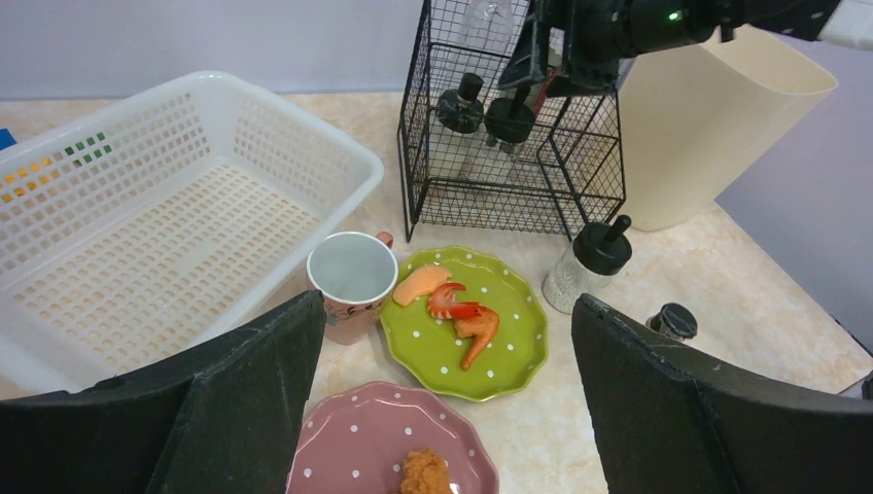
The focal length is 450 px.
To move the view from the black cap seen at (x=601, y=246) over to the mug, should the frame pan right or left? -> left
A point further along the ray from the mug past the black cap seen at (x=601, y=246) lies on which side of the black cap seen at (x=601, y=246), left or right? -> right
